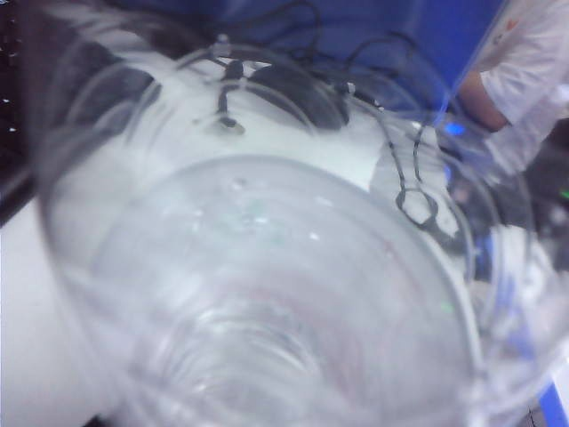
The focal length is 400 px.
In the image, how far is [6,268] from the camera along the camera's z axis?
7.44 inches

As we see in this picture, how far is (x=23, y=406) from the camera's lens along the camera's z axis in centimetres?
15.0

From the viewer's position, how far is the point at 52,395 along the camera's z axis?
0.156m

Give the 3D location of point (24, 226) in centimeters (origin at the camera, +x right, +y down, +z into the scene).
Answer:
(-13.7, 0.6, 20.8)

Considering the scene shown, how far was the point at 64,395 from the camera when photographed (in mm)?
158

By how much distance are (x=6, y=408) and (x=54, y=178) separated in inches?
4.88

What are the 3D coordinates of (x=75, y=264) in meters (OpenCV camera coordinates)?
(-0.104, 0.024, 0.194)

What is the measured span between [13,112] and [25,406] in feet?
0.556

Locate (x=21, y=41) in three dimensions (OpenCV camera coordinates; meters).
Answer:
(-0.189, -0.121, 0.282)

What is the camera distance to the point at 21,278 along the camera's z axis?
18.7 cm

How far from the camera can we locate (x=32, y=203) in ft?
0.705

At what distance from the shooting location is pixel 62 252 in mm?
199

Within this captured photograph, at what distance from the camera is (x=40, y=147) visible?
230mm

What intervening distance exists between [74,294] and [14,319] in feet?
0.080

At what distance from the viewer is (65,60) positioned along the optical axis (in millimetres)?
293
